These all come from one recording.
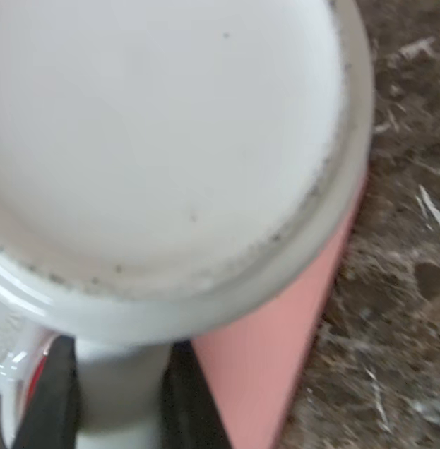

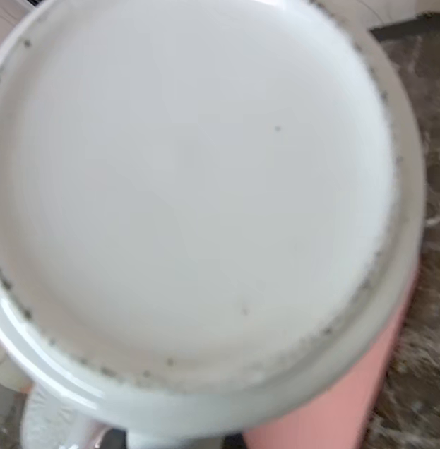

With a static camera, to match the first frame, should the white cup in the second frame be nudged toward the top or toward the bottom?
toward the top
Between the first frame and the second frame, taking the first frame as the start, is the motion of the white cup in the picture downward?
yes
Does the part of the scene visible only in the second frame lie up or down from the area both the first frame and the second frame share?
up
